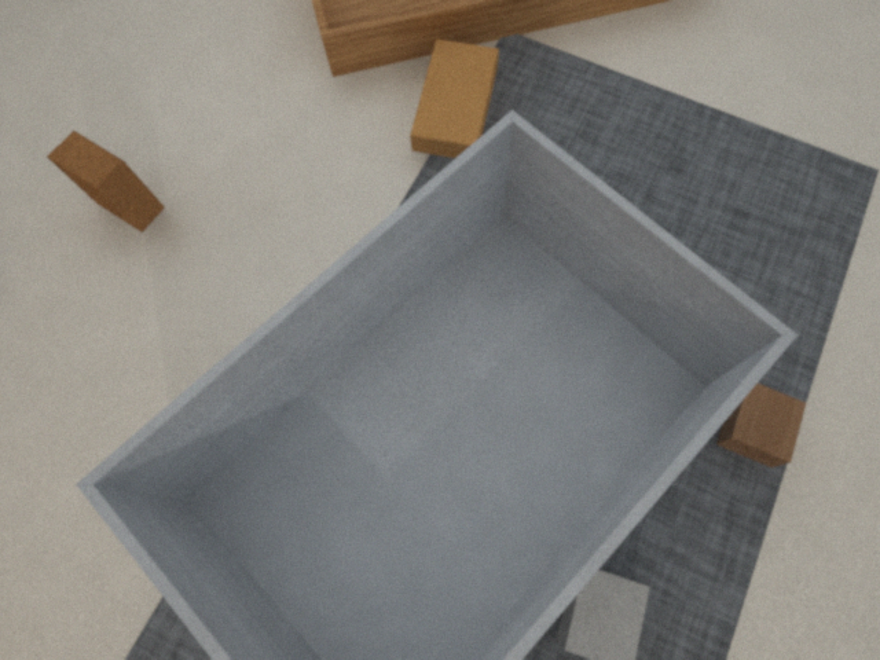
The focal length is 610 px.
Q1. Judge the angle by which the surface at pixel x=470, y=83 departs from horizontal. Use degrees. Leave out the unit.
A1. 0

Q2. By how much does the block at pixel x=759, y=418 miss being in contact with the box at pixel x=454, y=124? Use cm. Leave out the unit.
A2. 22.0

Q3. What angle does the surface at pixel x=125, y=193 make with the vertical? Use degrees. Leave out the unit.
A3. 0

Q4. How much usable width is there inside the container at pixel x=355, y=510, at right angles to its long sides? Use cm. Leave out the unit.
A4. 16.4

